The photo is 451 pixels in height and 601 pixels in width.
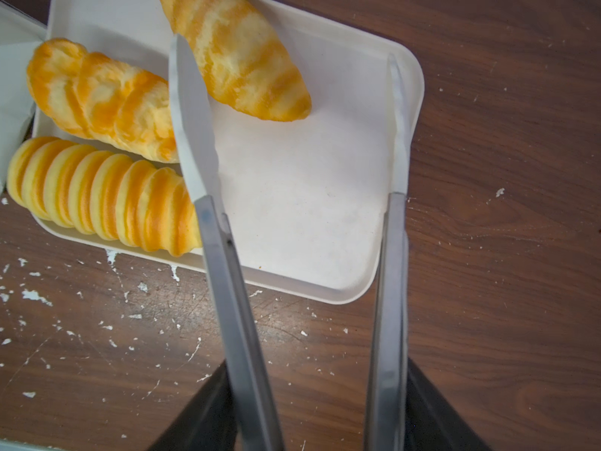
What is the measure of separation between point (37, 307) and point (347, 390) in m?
0.318

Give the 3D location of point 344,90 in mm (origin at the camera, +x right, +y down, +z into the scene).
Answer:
(44, -126, 252)

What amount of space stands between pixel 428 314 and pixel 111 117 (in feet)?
1.115

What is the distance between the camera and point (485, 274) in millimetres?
278

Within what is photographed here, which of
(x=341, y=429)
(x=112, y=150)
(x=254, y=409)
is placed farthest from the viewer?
(x=341, y=429)

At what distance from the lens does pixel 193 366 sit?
10.16 inches

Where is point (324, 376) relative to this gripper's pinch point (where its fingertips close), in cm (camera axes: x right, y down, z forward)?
(2.0, 10.2, 17.9)

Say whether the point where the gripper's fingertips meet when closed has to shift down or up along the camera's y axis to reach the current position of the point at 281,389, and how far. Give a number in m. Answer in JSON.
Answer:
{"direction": "down", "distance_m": 0.109}

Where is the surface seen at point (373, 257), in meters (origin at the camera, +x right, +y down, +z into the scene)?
(0.079, 0.032, 0.270)

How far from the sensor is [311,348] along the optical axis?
0.891 feet

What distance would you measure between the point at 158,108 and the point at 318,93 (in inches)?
5.69

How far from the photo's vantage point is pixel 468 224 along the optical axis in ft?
0.889

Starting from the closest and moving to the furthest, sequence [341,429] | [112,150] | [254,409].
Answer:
1. [254,409]
2. [112,150]
3. [341,429]

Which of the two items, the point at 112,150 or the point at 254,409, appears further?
the point at 112,150

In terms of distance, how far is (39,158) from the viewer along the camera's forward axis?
0.679 feet

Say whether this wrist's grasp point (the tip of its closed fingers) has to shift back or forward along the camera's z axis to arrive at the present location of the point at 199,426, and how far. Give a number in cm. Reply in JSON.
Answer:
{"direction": "back", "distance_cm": 2.9}

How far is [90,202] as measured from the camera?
20.5 cm

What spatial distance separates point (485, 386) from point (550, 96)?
0.305 metres

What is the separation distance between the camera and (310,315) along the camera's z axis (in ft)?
0.889

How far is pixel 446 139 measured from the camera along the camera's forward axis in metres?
0.263

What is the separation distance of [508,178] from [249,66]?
0.285 m

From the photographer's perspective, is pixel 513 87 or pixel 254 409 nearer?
pixel 254 409

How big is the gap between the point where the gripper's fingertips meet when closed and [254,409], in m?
0.032

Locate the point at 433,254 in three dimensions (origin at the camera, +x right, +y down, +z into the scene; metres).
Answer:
(0.142, 0.029, 0.268)

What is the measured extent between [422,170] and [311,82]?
140mm

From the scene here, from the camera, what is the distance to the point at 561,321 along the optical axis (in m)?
0.292
